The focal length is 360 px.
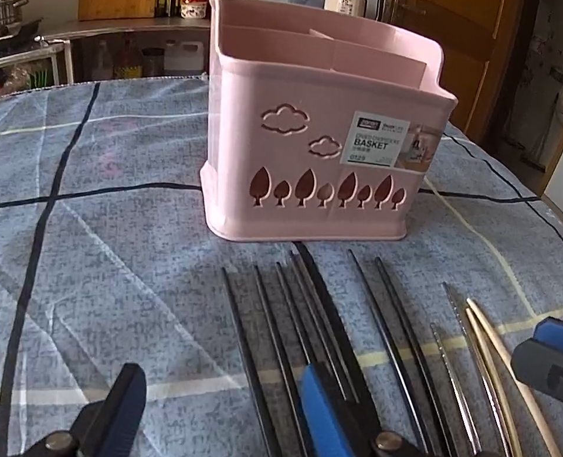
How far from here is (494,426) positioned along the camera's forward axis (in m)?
0.146

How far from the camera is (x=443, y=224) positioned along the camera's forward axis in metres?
0.282

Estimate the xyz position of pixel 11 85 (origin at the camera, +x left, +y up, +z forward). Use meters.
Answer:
(0.854, 0.519, 0.880)

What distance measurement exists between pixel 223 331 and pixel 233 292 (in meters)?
0.025

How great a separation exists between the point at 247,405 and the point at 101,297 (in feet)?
0.298

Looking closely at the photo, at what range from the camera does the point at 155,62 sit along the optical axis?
128.2cm

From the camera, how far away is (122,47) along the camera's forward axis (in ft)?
3.909

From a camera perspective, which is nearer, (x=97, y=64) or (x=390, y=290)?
(x=390, y=290)

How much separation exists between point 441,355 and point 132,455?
163 millimetres

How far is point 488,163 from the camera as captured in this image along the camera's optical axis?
0.436 metres

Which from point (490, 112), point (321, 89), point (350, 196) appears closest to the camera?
point (321, 89)

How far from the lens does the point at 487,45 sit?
4.540 ft

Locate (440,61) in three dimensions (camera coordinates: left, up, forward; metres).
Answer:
(-0.112, 0.116, 0.212)

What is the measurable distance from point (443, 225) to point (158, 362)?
24.3 centimetres

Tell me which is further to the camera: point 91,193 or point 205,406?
point 91,193

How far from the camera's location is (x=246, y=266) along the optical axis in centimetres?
20.2

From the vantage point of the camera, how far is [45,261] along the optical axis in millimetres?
174

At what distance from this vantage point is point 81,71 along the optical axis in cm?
108.4

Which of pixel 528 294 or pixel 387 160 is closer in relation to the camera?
pixel 387 160

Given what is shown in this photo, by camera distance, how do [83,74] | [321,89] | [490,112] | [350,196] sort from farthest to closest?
[490,112] > [83,74] > [350,196] > [321,89]

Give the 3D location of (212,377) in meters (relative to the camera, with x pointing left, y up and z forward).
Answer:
(0.029, -0.064, 0.143)

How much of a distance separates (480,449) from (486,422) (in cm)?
1.7

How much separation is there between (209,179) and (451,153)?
33.9 cm
